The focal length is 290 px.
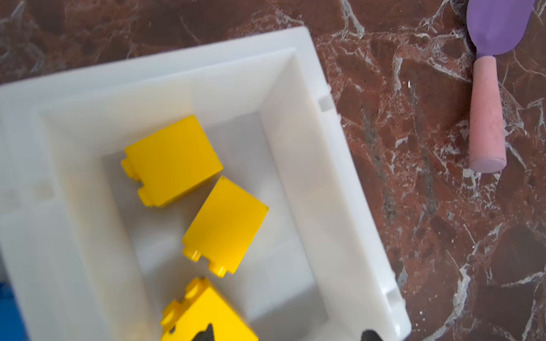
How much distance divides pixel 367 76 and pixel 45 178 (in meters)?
0.219

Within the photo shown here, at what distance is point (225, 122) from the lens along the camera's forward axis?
19.8 centimetres

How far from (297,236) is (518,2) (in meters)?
0.299

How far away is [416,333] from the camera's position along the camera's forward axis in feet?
0.716

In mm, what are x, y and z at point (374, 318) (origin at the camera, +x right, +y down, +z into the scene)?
(50, 68, 139)

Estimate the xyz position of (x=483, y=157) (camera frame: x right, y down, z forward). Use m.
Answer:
(0.166, -0.009, 0.223)

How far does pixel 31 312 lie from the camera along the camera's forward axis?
0.095m

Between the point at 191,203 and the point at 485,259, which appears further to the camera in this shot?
the point at 485,259

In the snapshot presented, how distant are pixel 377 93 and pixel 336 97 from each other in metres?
0.039

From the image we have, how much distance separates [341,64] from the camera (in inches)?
9.18

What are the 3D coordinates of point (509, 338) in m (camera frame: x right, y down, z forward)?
(0.207, 0.138, 0.242)

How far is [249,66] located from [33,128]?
0.081m

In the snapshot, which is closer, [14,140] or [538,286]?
[14,140]

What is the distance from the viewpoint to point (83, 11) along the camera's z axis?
18.7 cm

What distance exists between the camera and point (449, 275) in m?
0.234

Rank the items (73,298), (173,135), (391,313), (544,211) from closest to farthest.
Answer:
1. (73,298)
2. (391,313)
3. (173,135)
4. (544,211)

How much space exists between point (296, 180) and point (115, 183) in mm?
105

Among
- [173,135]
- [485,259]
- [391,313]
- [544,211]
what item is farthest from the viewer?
[544,211]

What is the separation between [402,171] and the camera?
235mm

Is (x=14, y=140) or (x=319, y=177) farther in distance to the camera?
(x=319, y=177)

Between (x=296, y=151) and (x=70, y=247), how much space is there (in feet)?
0.356

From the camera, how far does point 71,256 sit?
9.9cm

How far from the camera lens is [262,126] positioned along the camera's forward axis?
0.205 m
